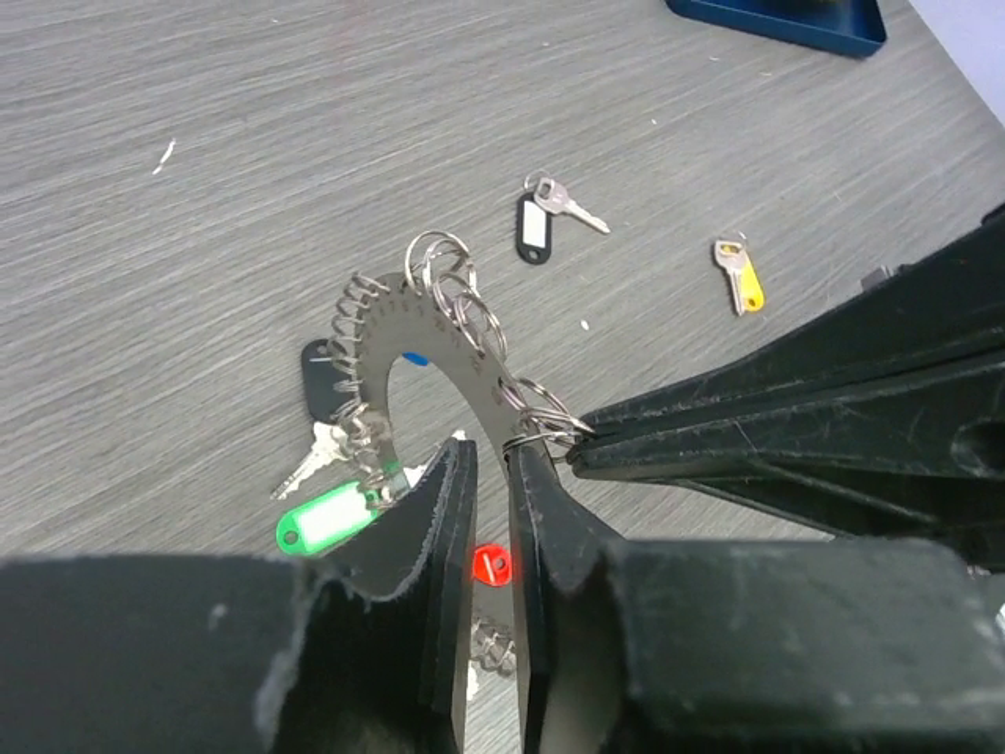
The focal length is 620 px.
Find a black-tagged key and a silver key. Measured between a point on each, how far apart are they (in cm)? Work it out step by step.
Black-tagged key: pixel (531, 219), depth ≈ 36.7 cm
Silver key: pixel (553, 197), depth ≈ 37.7 cm
Offset across the image ≈ 2.1 cm
Depth offset = 37.7 - 36.7 = 1.0 cm
Straight-line distance = √(offset across the image² + depth offset²) = √(2.1² + 1.0²) = 2.3 cm
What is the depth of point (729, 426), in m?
0.125
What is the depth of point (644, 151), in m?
0.416
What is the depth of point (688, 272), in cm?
39.6
